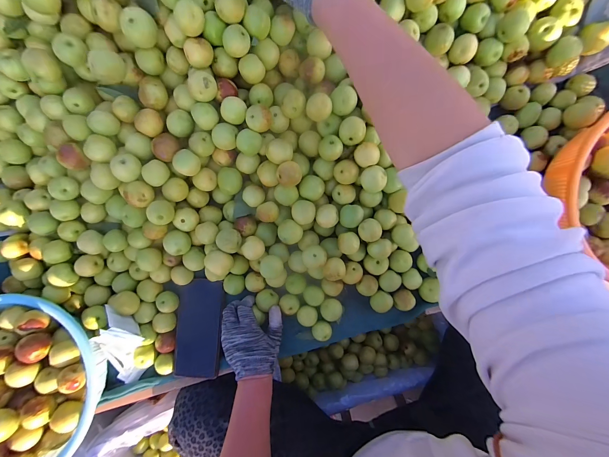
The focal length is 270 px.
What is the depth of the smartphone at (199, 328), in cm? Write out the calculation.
Edges: (202, 278), (196, 378)
Actual size across the view ~ 16.8 cm
Size in the image = sqrt((202 - 196)**2 + (378 - 278)**2) = 100 px
Distance = focal length * actual size / size in the image = 270 * 16.8 / 100 = 45.4 cm
